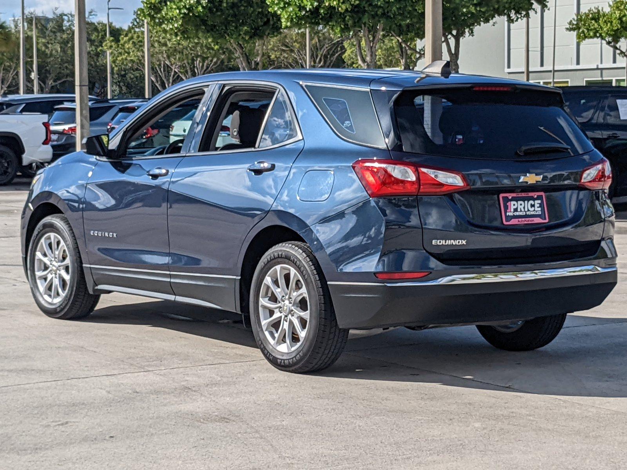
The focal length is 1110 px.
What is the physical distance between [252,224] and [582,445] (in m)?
2.35

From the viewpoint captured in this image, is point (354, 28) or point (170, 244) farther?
point (354, 28)

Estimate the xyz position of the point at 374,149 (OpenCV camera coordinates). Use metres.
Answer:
(0.32, -0.44, 5.80)

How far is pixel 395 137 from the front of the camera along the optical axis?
19.0ft

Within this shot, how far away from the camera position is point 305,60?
75938mm

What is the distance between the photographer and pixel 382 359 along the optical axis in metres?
6.75

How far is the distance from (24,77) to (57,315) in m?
53.5

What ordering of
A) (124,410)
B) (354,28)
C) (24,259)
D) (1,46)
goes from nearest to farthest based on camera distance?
(124,410) → (24,259) → (354,28) → (1,46)

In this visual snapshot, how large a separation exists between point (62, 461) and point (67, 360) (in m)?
2.08

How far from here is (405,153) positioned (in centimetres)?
574

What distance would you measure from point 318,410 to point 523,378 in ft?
4.61

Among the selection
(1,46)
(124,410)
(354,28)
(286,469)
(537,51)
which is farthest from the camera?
(537,51)

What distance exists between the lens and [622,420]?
5.27 m

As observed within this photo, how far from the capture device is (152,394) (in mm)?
5738

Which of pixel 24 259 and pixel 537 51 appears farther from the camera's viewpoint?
pixel 537 51

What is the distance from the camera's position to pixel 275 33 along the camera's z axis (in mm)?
33875

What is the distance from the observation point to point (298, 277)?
6148mm

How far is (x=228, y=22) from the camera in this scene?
32.8 m

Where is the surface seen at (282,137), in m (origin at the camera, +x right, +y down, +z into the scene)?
(-0.18, -0.56, 6.40)

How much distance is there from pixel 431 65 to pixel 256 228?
4.82 feet

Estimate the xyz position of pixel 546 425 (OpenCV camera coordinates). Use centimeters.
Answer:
(108, 89, 516)

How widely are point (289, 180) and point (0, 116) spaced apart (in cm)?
1756

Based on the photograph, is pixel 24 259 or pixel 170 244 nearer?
pixel 170 244
